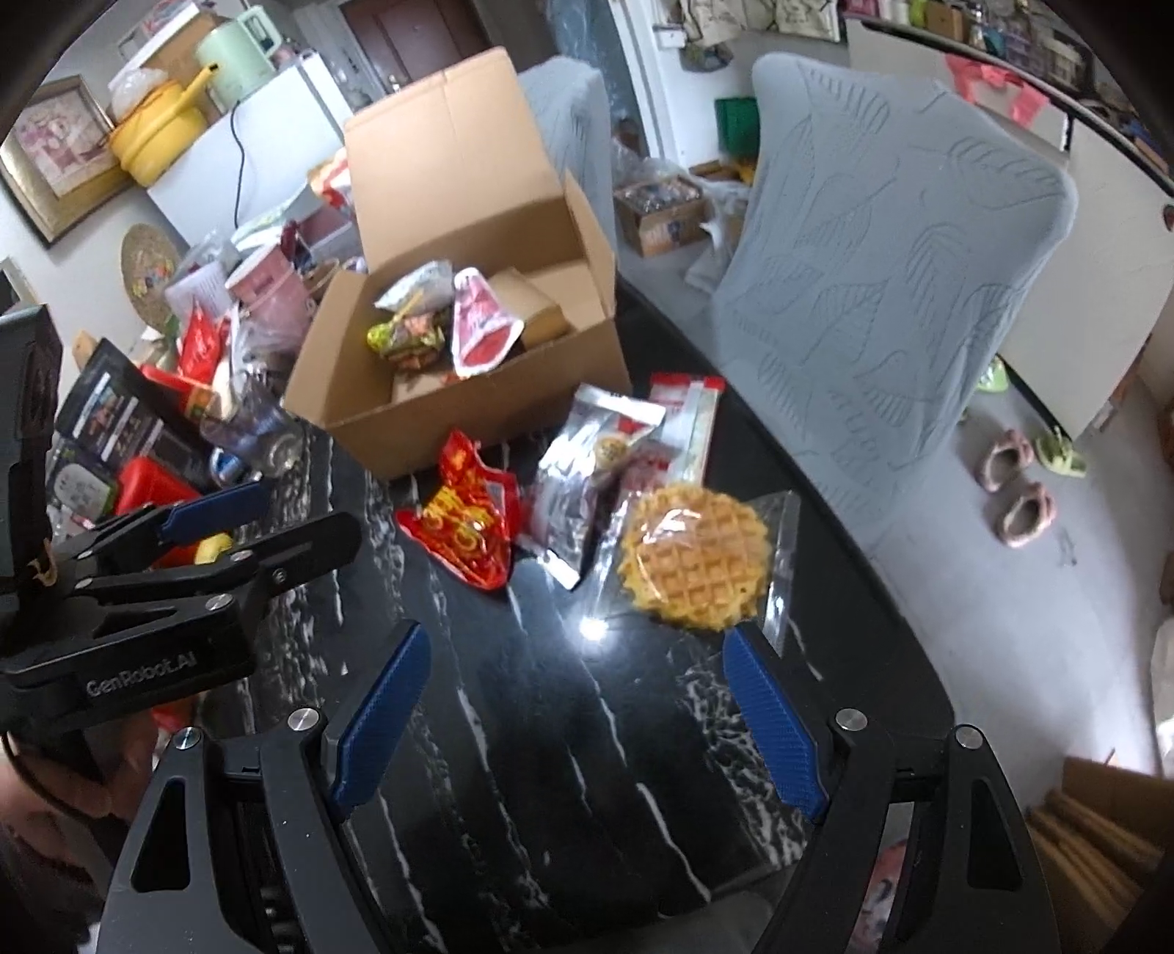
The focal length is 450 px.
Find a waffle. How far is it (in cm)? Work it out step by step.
Pixel: (695, 551)
Endpoints: (623, 535), (766, 580)
Span in pixels = √((766 - 623)² + (580 - 535)²) = 150 px
Physical span ≈ 8.9 cm
Distance = focal length · physical span / span in pixels = 450 · 8.9 / 150 = 26.7 cm
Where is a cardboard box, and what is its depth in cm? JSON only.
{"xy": [454, 177], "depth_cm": 38.1}
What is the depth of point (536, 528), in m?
0.289
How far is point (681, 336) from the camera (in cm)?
36.7
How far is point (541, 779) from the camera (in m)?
0.235
